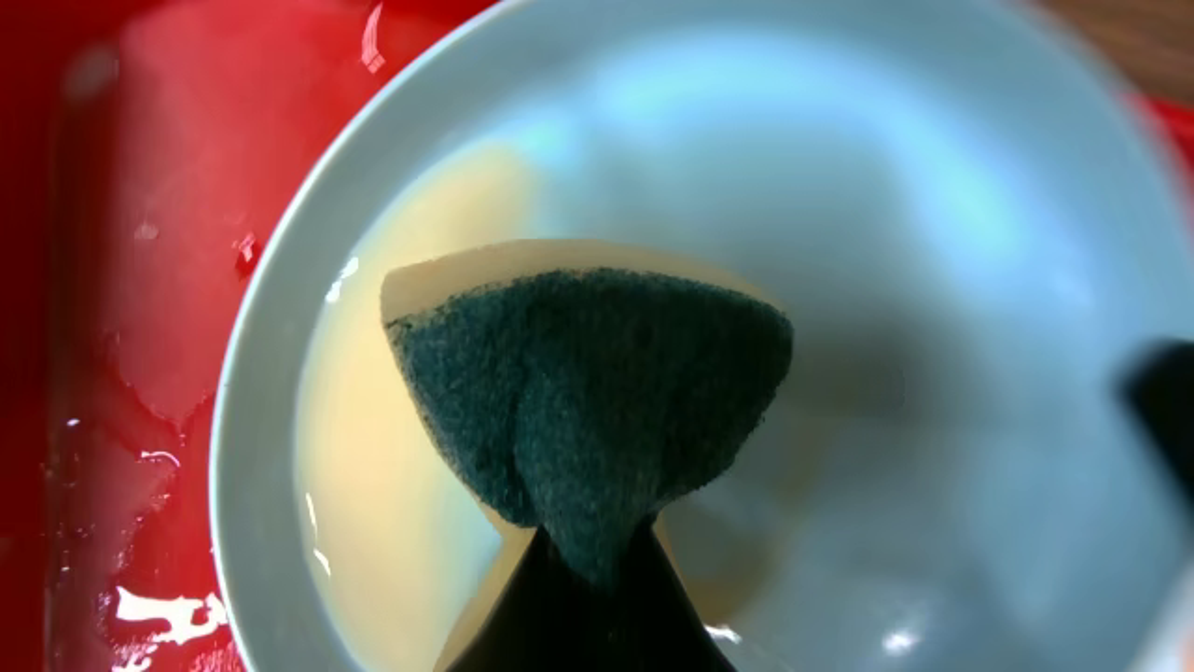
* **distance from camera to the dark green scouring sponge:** 7.4 centimetres.
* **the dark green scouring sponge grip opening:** 3.7 centimetres.
